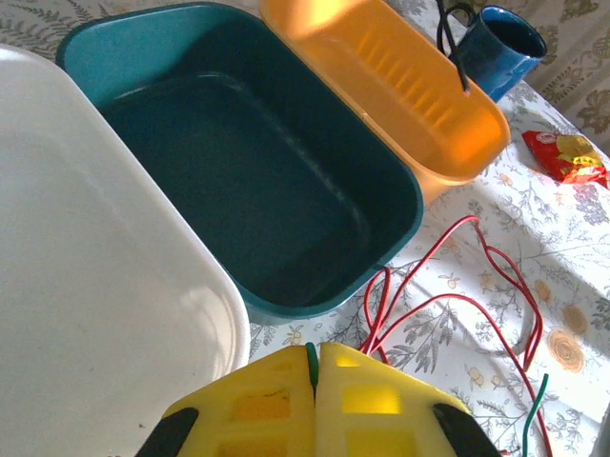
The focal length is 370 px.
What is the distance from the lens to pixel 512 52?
0.386m

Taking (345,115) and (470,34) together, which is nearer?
(345,115)

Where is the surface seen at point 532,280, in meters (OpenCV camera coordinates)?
(0.216, 0.049, 0.354)

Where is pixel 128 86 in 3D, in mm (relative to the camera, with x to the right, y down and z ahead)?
(-141, -112, 288)

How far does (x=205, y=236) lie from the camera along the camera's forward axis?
0.262 metres

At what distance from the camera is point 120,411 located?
19.8 centimetres

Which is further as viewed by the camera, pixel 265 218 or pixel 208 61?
pixel 208 61

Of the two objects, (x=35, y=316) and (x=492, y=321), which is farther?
(x=492, y=321)

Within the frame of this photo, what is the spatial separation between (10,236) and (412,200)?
10.16 inches

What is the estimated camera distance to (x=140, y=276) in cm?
23.2

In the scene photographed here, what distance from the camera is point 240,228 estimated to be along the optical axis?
27.5cm

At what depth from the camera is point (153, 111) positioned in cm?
29.8

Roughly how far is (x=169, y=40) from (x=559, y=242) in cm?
42.6

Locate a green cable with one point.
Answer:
(312, 365)

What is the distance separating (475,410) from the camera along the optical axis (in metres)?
0.270

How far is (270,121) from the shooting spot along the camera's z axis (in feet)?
1.096

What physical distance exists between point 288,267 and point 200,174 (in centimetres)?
9.8

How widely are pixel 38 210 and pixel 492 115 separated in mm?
385

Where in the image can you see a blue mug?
(500, 48)
